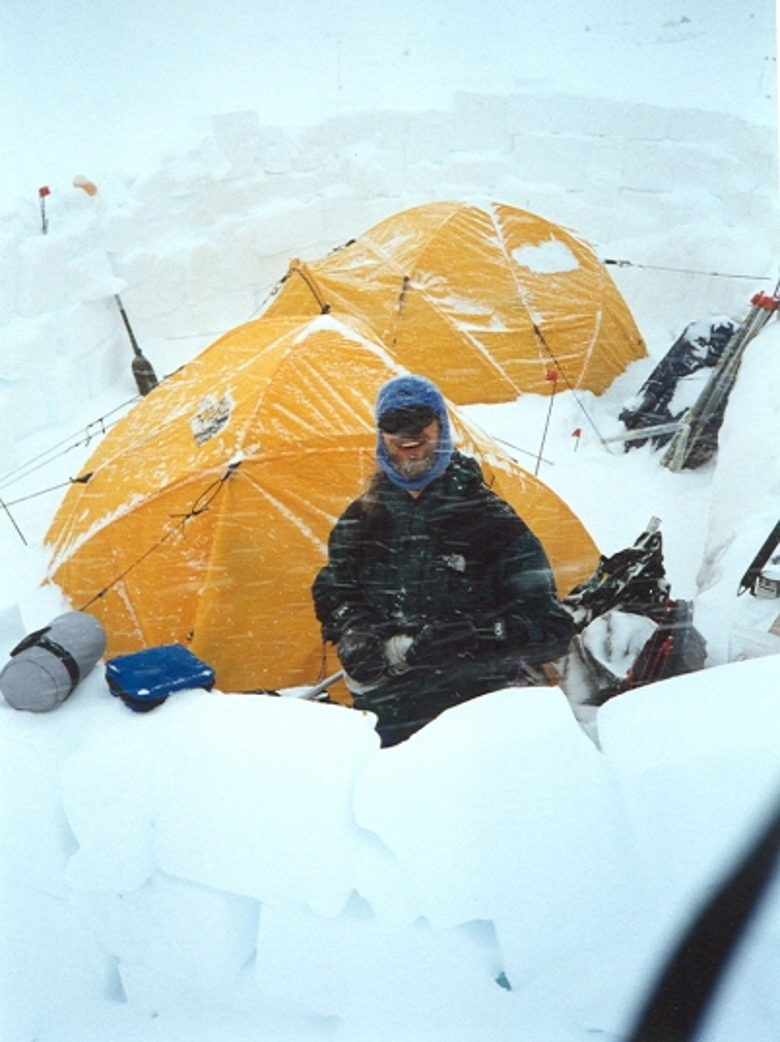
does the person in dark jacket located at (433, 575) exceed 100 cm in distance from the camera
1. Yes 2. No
1.
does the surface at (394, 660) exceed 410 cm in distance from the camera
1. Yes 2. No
2.
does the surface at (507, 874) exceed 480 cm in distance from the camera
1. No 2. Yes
1.
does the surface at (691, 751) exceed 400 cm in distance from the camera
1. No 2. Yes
1.
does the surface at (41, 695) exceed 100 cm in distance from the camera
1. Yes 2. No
1.
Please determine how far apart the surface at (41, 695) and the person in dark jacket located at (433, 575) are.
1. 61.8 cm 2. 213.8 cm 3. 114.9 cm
3.
